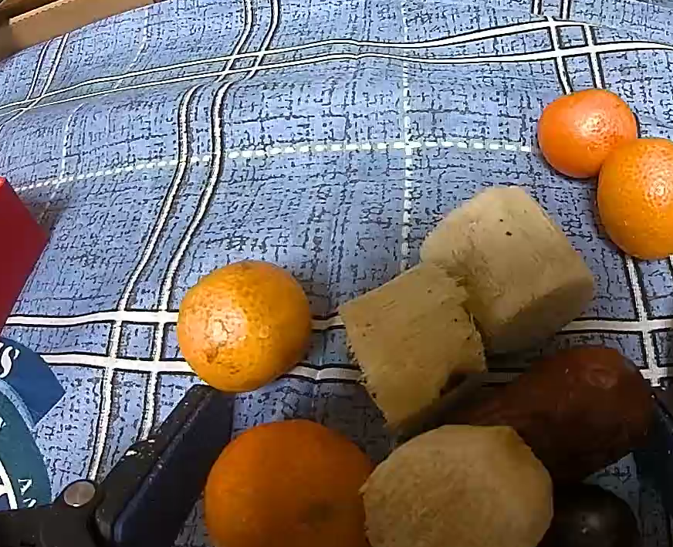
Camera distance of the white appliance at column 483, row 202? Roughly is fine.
no white appliance in view

How far off is the spot at column 648, row 58 from the tan chunk at column 458, row 501? Roughly is fine.
19 cm

